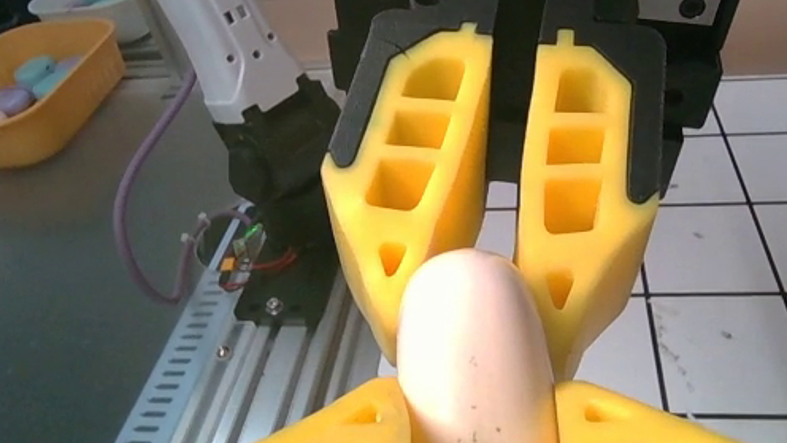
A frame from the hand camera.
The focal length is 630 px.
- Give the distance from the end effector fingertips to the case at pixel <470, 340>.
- 1.8 cm
